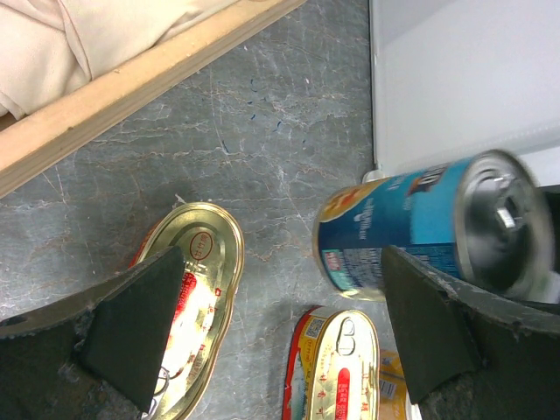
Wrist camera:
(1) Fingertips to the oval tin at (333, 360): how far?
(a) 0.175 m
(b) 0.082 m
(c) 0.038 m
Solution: a
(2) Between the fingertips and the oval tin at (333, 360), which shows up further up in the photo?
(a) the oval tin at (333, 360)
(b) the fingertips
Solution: b
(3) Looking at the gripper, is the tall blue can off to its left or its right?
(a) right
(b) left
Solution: a
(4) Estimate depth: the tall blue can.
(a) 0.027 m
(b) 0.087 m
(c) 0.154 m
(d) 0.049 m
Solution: c
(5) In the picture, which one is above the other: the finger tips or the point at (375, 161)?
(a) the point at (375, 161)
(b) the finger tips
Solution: a
